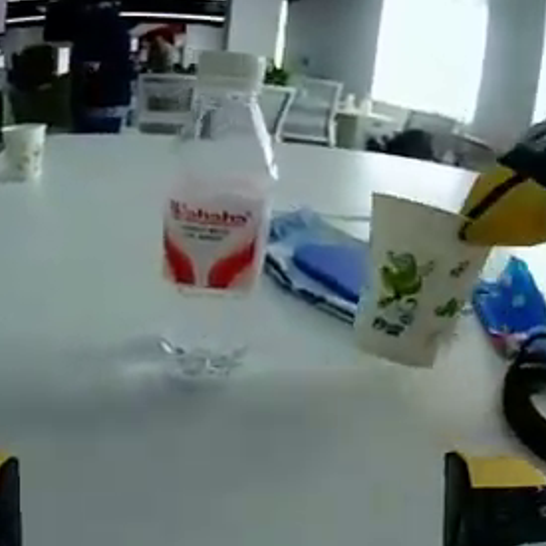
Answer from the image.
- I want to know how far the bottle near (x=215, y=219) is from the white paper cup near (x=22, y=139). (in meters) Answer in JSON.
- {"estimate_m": 0.508}
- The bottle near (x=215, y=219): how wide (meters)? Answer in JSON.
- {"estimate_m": 0.049}
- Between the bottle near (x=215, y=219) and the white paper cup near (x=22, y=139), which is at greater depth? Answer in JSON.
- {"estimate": "white paper cup"}
